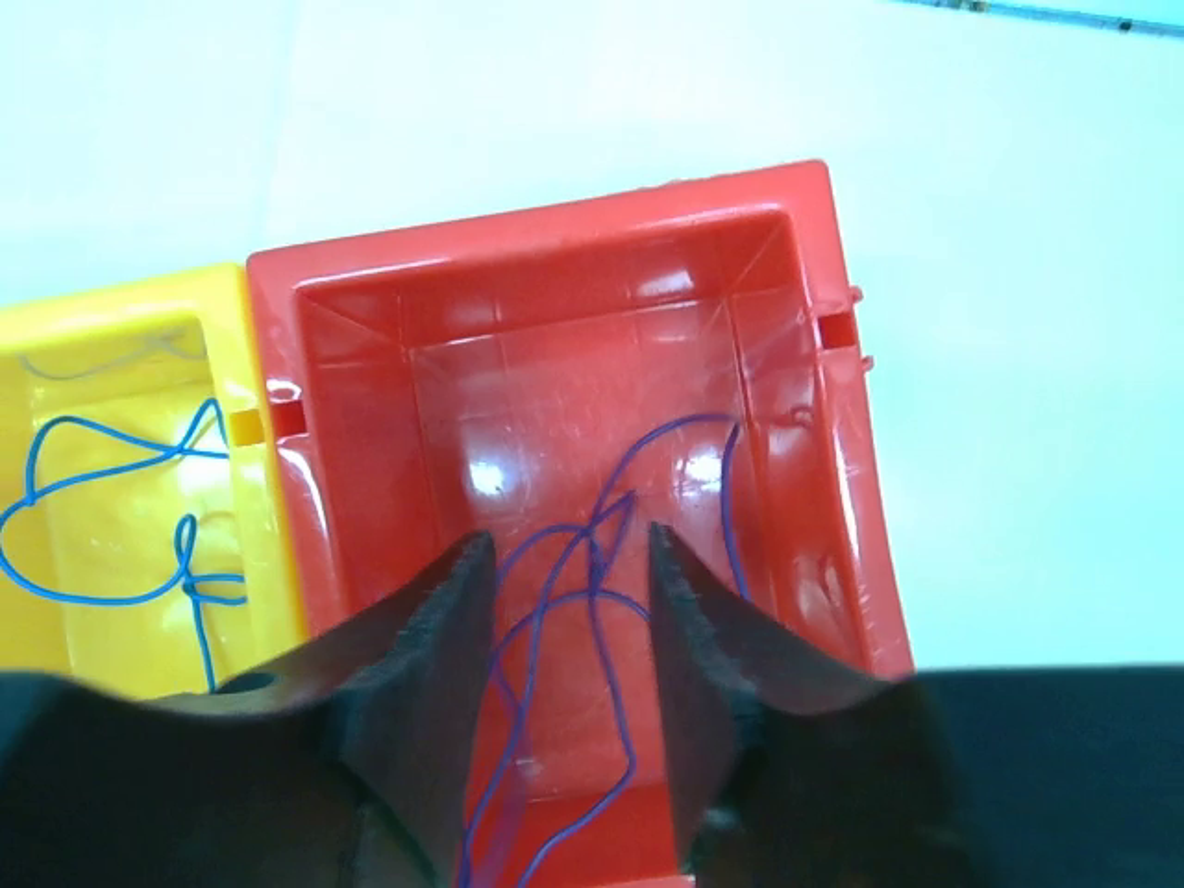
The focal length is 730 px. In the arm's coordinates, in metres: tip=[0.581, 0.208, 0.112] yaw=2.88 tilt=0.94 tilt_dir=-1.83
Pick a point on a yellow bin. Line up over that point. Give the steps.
Yellow bin: at (130, 359)
Going straight down, the gripper lands at: (583, 527)
Offset right in the image ≈ -0.108 m
Offset up in the image ≈ 0.045 m
Image right, in the arm's axes = (cos(yaw), sin(yaw)) = (cos(2.88), sin(2.88)) = (-0.966, 0.259)
Image up, in the arm's axes = (-sin(yaw), cos(yaw)) = (-0.259, -0.966)
Move = offset right × image right + offset up × image up = -0.108 × (-0.966, 0.259) + 0.045 × (-0.259, -0.966) = (0.093, -0.071) m
Target = tip + move = (0.581, 0.208) + (0.093, -0.071) = (0.674, 0.137) m
Length of the move = √(0.093² + (-0.071)²) = 0.117 m
Lined up before moving (within 0.02 m)? 0.117 ≥ 0.02, so no
